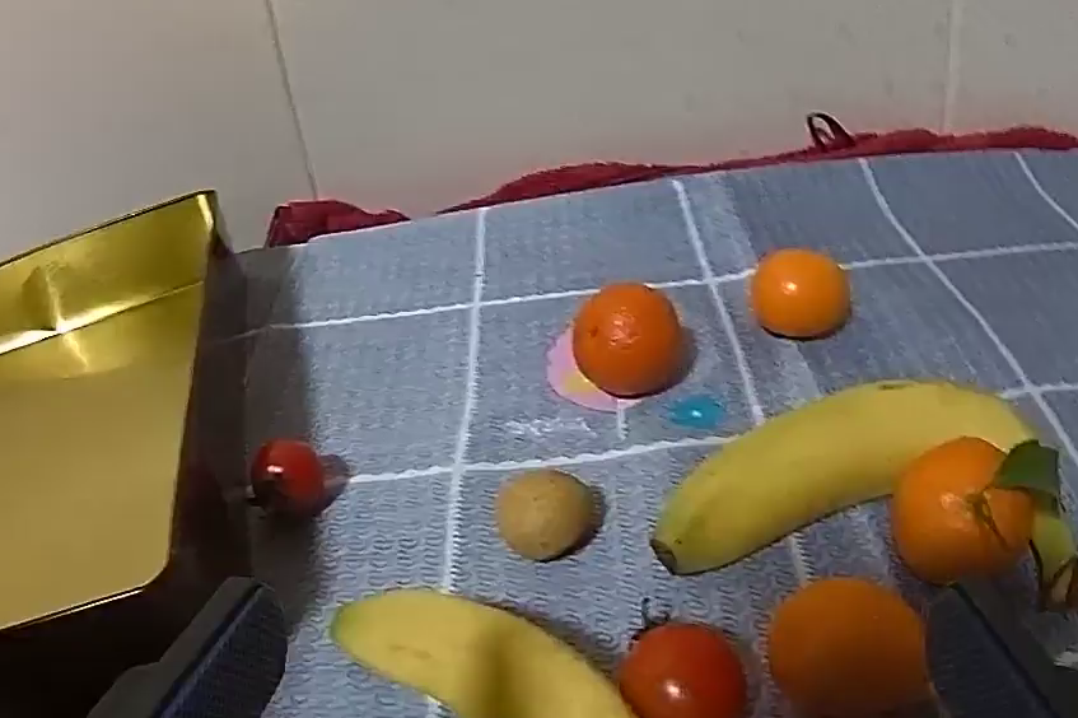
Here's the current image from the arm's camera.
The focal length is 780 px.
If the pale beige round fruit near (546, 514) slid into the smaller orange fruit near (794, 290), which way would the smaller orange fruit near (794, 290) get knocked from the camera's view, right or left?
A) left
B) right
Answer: B
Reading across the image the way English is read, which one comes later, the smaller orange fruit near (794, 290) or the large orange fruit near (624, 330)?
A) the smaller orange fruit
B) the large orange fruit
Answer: A
